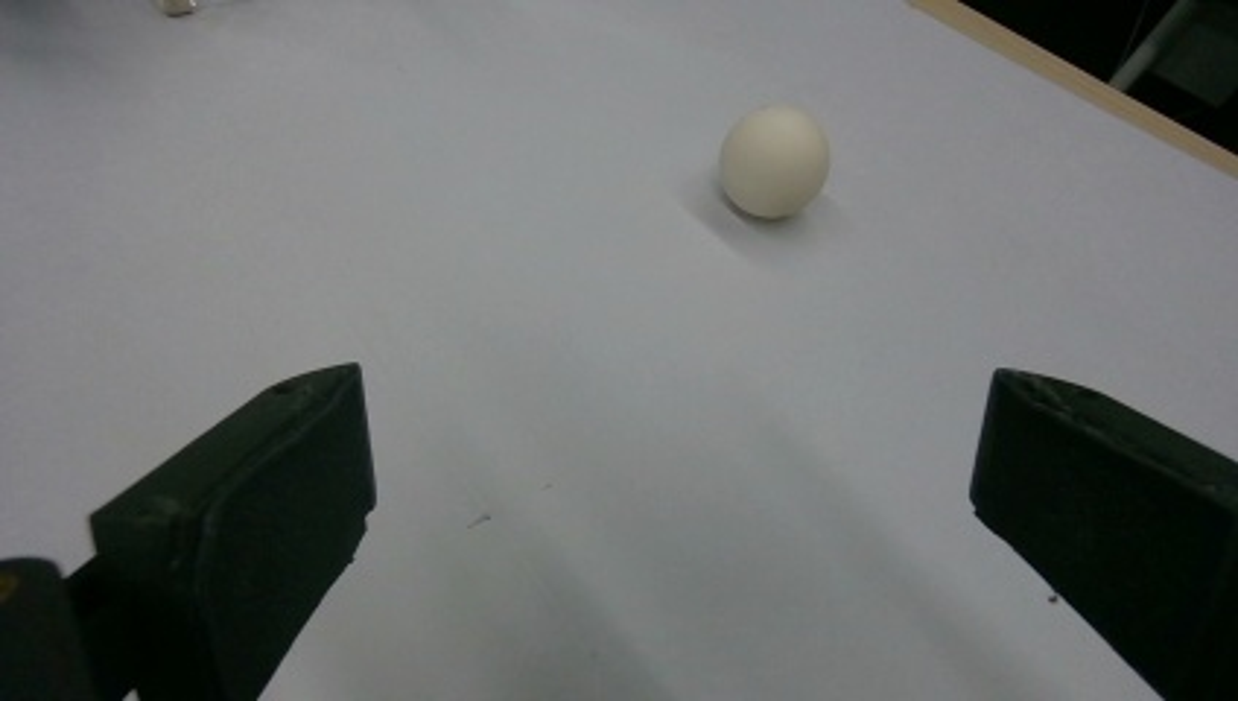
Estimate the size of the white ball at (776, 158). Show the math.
Real span ≈ 3.8 cm
Edge pixels: (733, 202), (814, 121)
Span in the image = √((814 − 733)² + (202 − 121)²) = 115 px
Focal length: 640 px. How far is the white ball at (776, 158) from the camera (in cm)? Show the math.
Depth = focal length × real span / span in the image = 640 × 3.8 / 115 = 21.1 cm
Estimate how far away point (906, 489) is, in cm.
18.0
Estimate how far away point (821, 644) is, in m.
0.151
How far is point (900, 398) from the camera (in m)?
0.199
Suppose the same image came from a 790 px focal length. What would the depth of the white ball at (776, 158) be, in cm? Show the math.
Depth = focal length × real span / span in the image = 790 × 3.8 / 115 = 26.1 cm
